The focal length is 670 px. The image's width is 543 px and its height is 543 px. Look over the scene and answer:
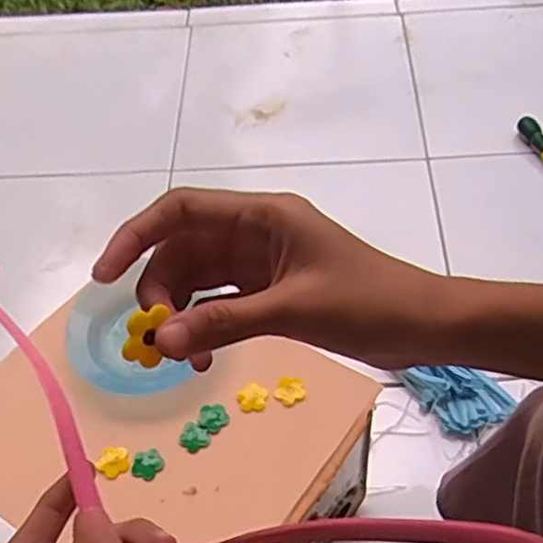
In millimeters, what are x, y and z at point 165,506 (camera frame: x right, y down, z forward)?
(-76, 169, 468)

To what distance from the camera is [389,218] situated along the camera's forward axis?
1.003 metres

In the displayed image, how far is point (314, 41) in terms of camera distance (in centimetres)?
118.0

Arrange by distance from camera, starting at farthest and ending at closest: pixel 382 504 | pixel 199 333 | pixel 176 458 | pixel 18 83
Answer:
pixel 18 83, pixel 382 504, pixel 176 458, pixel 199 333

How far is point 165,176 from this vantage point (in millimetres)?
1035

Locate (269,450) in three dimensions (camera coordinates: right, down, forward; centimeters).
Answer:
(-0.2, 13.4, 48.6)

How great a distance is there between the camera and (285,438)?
0.490m

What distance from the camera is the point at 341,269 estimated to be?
244mm

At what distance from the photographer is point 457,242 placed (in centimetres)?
97.0

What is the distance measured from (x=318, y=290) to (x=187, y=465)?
0.966ft

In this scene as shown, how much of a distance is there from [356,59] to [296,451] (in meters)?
0.842

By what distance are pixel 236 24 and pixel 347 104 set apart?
0.272 metres

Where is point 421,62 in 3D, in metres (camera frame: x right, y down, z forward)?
(0.263, -0.362, 1.189)

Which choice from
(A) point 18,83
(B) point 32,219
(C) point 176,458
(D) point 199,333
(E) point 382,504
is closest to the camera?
(D) point 199,333

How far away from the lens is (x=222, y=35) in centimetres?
124.1

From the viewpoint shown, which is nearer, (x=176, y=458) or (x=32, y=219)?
(x=176, y=458)

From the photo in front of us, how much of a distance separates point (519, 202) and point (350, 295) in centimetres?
79.1

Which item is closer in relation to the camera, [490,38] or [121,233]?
[121,233]

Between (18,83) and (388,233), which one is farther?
(18,83)

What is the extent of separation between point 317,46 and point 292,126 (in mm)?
190

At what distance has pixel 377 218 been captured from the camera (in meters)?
1.008

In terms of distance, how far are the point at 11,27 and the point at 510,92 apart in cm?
89.3

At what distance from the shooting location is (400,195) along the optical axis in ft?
3.251
